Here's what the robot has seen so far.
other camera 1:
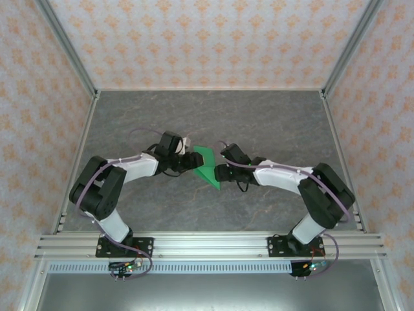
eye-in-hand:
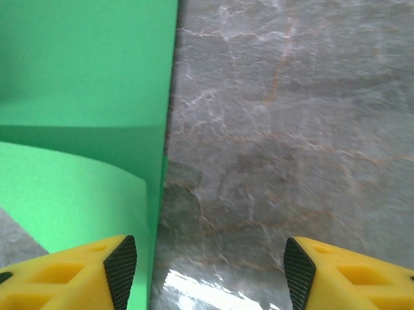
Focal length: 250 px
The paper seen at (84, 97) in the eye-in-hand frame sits 0.14m from the camera.
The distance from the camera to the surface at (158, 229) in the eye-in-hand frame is 0.13m.
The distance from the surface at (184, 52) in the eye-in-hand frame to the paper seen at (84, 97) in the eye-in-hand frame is 0.06m.
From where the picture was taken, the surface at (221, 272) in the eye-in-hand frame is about 0.12m away.
